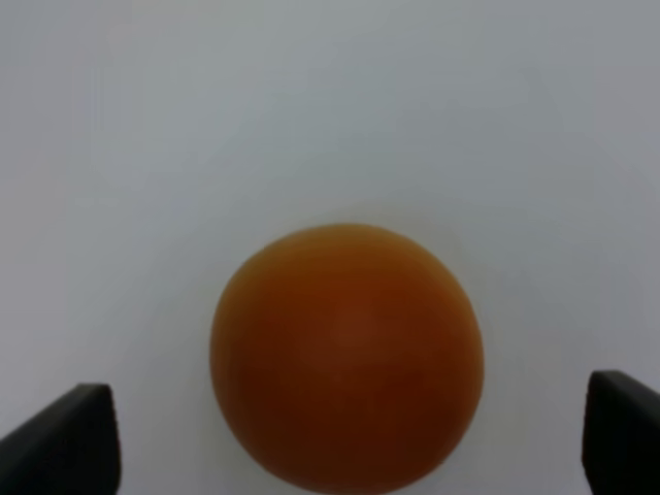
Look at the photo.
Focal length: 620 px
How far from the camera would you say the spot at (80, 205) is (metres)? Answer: 0.171 metres.
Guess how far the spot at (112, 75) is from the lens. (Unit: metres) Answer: 0.165 metres.
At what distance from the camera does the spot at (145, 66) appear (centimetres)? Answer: 16.5 centimetres.
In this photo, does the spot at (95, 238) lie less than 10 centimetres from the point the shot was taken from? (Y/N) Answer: N.
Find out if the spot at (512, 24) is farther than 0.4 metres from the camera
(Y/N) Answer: N.
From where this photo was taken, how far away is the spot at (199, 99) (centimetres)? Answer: 16.9 centimetres.
